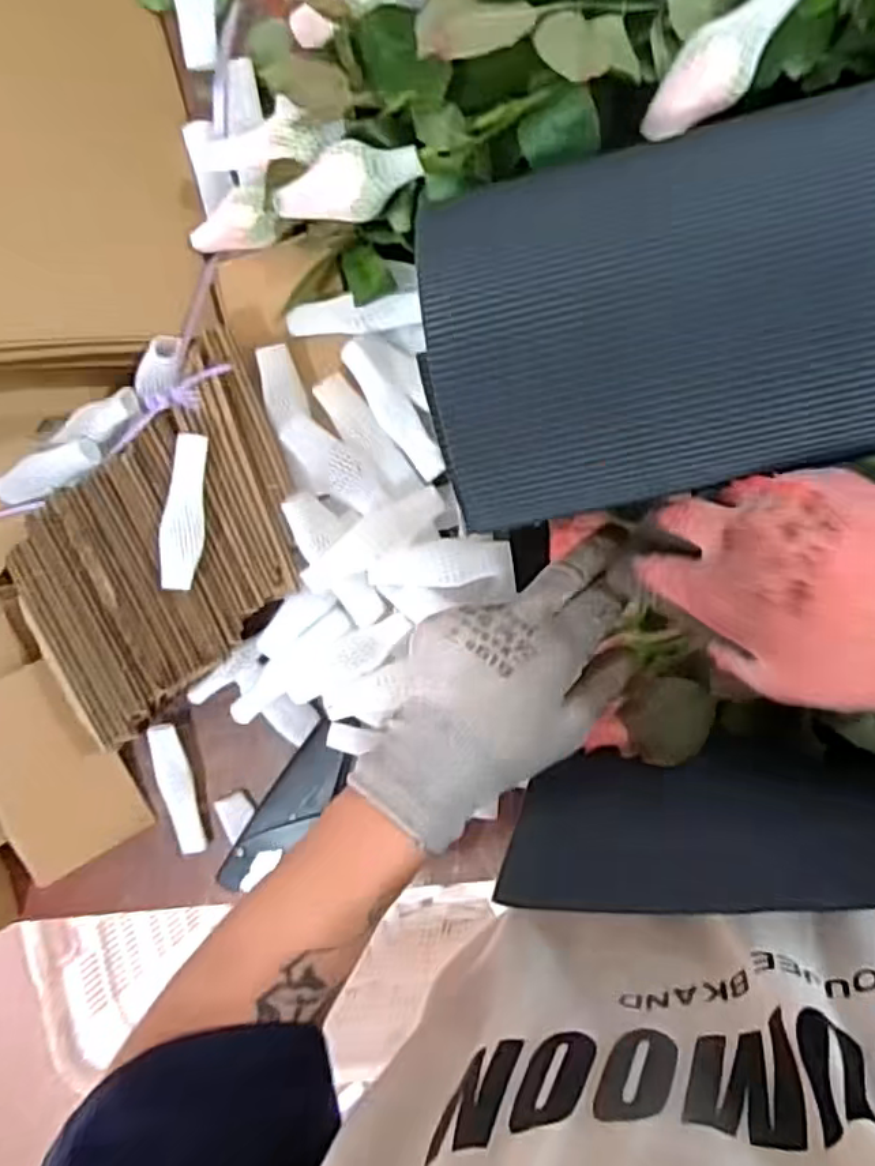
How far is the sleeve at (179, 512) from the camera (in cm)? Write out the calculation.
Edges: (185, 432), (179, 590)
Actual size ~ 9.4 cm
Size in pixels = sqrt((185 - 179)**2 + (590 - 432)**2) = 158 px
Focal length ~ 800 px
Distance from the camera = focal length * actual size / size in pixels = 800 * 9.4 / 158 = 47.6 cm
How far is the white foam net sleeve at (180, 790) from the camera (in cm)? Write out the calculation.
Edges: (158, 724), (195, 855)
Actual size ~ 9.5 cm
Size in pixels = sqrt((195 - 158)**2 + (855 - 724)**2) = 136 px
Distance from the camera = focal length * actual size / size in pixels = 800 * 9.5 / 136 = 55.9 cm
